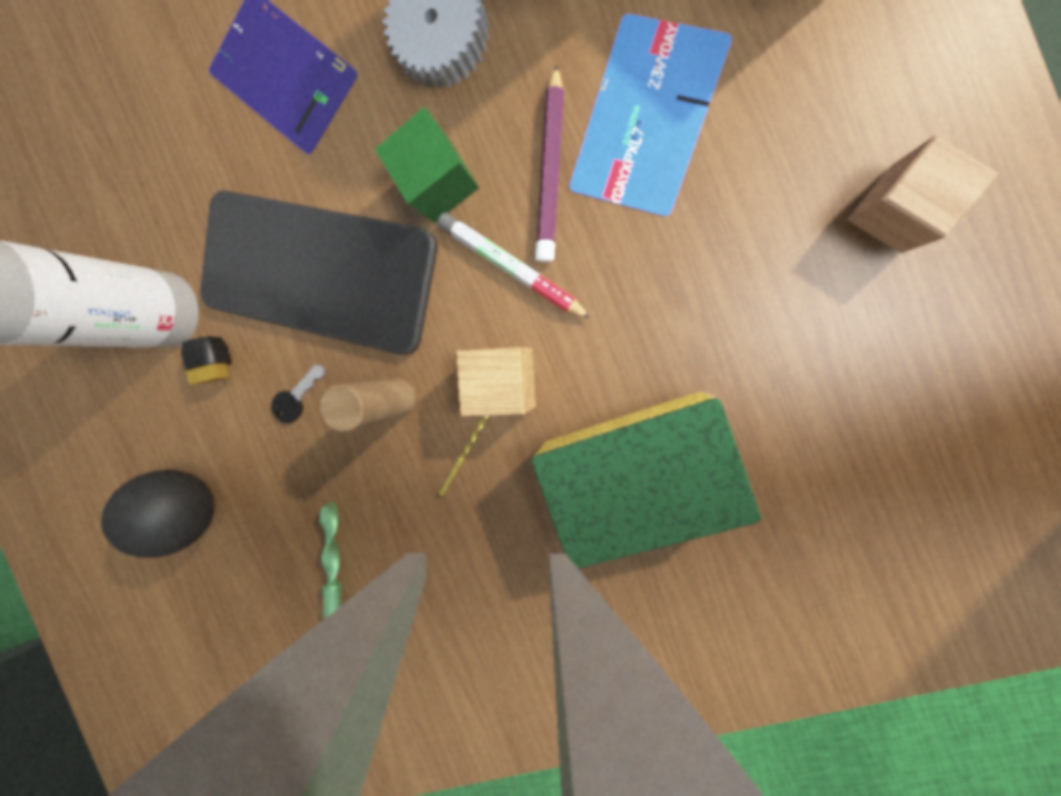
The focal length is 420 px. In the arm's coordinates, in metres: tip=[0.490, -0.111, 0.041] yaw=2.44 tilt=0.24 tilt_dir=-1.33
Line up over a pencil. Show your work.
Pencil: at (509, 264)
Where the gripper would land: (546, 467)
Offset right in the image ≈ -0.026 m
Offset up in the image ≈ 0.101 m
Image right, in the arm's axes = (cos(yaw), sin(yaw)) = (cos(2.44), sin(2.44)) = (-0.764, 0.645)
Image up, in the arm's axes = (-sin(yaw), cos(yaw)) = (-0.645, -0.764)
Move = offset right * image right + offset up * image up = -0.026 * (-0.764, 0.645) + 0.101 * (-0.645, -0.764) = (-0.045, -0.094) m
Goal = tip + move = (0.490, -0.111) + (-0.045, -0.094) = (0.445, -0.205) m
Distance to move = sqrt((-0.045)^2 + (-0.094)^2) = 0.104 m
Already lined up (within 0.02 m)? 0.104 >= 0.02, so no
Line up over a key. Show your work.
Key: at (294, 398)
Where the gripper would land: (546, 467)
Offset right in the image ≈ -0.165 m
Offset up in the image ≈ 0.024 m
Image right, in the arm's axes = (cos(yaw), sin(yaw)) = (cos(2.44), sin(2.44)) = (-0.764, 0.645)
Image up, in the arm's axes = (-sin(yaw), cos(yaw)) = (-0.645, -0.764)
Move = offset right * image right + offset up * image up = -0.165 * (-0.764, 0.645) + 0.024 * (-0.645, -0.764) = (0.111, -0.125) m
Goal = tip + move = (0.490, -0.111) + (0.111, -0.125) = (0.601, -0.236) m
Distance to move = sqrt(0.111^2 + (-0.125)^2) = 0.167 m
Already lined up (within 0.02 m)? 0.167 >= 0.02, so no
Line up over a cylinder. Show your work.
Cylinder: at (365, 403)
Where the gripper would land: (546, 467)
Offset right in the image ≈ -0.085 m
Offset up in the image ≈ 0.029 m
Image right, in the arm's axes = (cos(yaw), sin(yaw)) = (cos(2.44), sin(2.44)) = (-0.764, 0.645)
Image up, in the arm's axes = (-sin(yaw), cos(yaw)) = (-0.645, -0.764)
Move = offset right * image right + offset up * image up = -0.085 * (-0.764, 0.645) + 0.029 * (-0.645, -0.764) = (0.046, -0.077) m
Goal = tip + move = (0.490, -0.111) + (0.046, -0.077) = (0.536, -0.188) m
Distance to move = sqrt(0.046^2 + (-0.077)^2) = 0.090 m
Already lined up (within 0.02 m)? 0.090 >= 0.02, so no
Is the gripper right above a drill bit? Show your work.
Drill bit: at (461, 458)
Where the gripper would land: (546, 467)
Offset right in the image ≈ -0.055 m
Offset up in the image ≈ -0.007 m (as if seen from straight overhead; perspective puts the point's pixel above the landing spot)
Image right, in the arm's axes = (cos(yaw), sin(yaw)) = (cos(2.44), sin(2.44)) = (-0.764, 0.645)
Image up, in the arm's axes = (-sin(yaw), cos(yaw)) = (-0.645, -0.764)
Move = offset right * image right + offset up * image up = -0.055 * (-0.764, 0.645) + (-0.007) * (-0.645, -0.764) = (0.047, -0.030) m
Goal = tip + move = (0.490, -0.111) + (0.047, -0.030) = (0.537, -0.141) m
Distance to move = sqrt(0.047^2 + (-0.030)^2) = 0.056 m
Lined up (within 0.02 m)? 0.056 >= 0.02, so no
